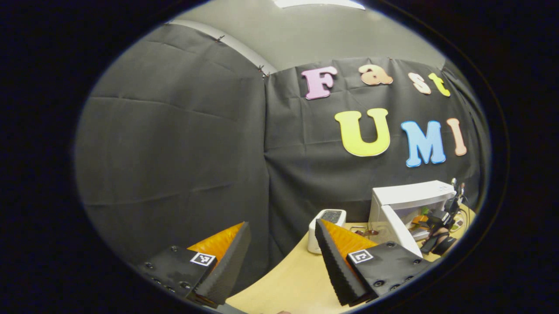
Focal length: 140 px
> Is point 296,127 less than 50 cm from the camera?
No.
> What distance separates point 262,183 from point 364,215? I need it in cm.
69.4 cm.
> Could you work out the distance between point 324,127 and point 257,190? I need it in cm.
61.5 cm.
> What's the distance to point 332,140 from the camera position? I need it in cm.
79.0 cm.
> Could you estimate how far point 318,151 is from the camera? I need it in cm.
82.3 cm.
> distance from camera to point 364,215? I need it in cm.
67.2 cm.
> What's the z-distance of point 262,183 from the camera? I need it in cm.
89.5 cm.
